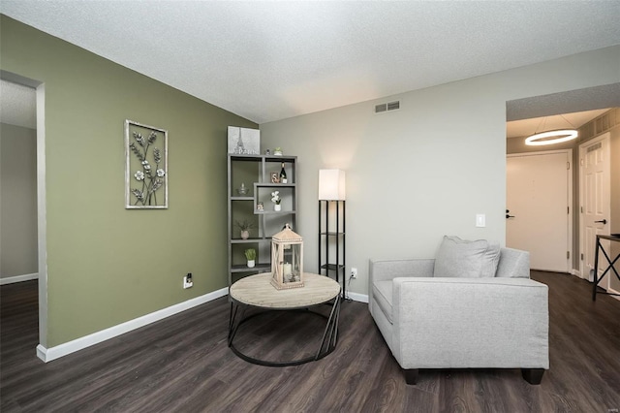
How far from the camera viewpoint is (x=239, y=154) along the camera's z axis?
10.7 feet

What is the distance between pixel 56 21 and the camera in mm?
1834

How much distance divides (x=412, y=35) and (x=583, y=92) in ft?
5.49

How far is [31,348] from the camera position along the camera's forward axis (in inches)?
84.4

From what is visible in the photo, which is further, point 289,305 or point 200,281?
point 200,281

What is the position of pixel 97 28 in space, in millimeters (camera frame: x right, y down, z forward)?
(-1537, -1285, 1903)

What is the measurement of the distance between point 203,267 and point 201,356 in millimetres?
1334

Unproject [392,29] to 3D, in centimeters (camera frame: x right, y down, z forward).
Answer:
(60, -127, 189)

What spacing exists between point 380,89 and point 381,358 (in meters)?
2.59

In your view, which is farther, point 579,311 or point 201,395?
point 579,311

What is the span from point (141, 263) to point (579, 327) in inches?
168

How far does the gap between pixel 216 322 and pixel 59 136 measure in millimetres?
2066

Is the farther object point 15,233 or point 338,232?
point 15,233

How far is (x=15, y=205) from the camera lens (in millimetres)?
4172

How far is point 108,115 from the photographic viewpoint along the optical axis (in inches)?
91.4

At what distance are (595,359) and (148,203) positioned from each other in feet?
13.1

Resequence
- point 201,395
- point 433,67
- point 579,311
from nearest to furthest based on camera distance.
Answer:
1. point 201,395
2. point 433,67
3. point 579,311

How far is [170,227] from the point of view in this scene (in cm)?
284

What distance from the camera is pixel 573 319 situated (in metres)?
2.69

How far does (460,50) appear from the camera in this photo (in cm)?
215

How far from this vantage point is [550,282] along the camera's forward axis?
4012mm

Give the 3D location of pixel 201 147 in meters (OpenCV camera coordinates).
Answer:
(-1.31, -0.71, 3.18)

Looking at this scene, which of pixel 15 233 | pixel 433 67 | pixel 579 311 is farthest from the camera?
pixel 15 233
